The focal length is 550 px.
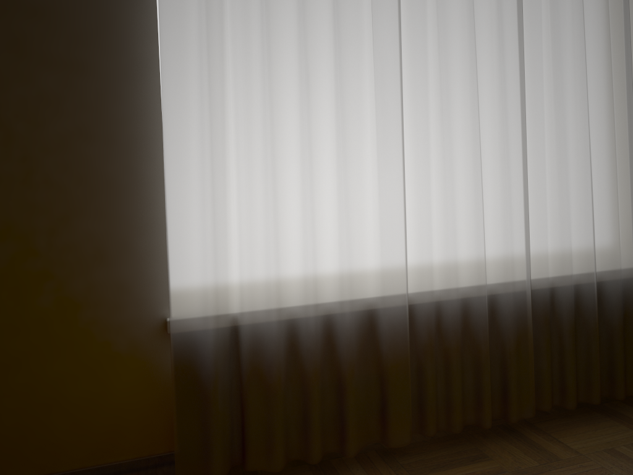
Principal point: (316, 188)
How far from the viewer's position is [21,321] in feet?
4.73

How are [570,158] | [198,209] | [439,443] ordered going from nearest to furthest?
[198,209], [439,443], [570,158]

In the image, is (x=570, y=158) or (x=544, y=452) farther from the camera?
(x=570, y=158)

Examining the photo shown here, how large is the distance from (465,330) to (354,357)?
1.32 ft

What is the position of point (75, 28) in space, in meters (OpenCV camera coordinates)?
(-0.66, -0.43, 1.48)

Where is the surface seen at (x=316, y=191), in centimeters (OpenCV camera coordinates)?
(0, 1, 160)

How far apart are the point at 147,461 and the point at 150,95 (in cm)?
103

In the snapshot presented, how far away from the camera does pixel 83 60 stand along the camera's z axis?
58.6 inches

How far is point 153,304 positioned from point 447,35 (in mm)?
1205

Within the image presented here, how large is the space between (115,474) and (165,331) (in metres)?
0.40

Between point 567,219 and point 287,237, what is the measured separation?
97 cm

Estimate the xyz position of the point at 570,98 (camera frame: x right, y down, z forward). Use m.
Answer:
(0.88, -0.31, 1.89)

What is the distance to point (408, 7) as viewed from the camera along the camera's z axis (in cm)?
170

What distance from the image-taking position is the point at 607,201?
1.92 metres

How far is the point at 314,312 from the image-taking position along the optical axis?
157 cm

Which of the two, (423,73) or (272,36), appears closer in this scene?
(272,36)

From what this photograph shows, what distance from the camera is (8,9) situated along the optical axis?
1.44m

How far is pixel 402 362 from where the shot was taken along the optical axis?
1649 millimetres

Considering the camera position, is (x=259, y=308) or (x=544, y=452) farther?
(x=544, y=452)

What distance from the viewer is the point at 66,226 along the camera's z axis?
148 cm

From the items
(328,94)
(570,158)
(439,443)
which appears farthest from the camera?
(570,158)

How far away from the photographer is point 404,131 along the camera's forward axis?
172cm

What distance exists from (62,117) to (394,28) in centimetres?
99
